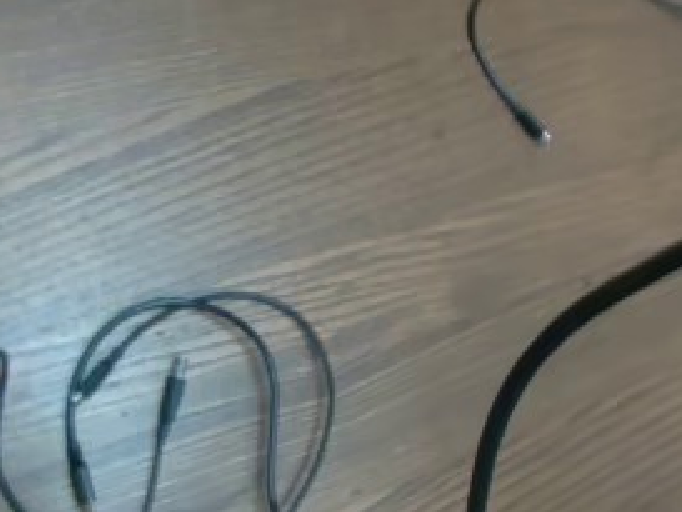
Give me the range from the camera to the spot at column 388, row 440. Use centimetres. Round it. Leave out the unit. 54
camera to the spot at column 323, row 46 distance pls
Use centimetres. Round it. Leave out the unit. 59
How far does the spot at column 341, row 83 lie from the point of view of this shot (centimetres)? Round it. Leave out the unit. 59
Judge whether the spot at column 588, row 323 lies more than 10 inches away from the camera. Yes
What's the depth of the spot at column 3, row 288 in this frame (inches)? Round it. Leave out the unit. 19
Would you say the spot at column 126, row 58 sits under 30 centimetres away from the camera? No
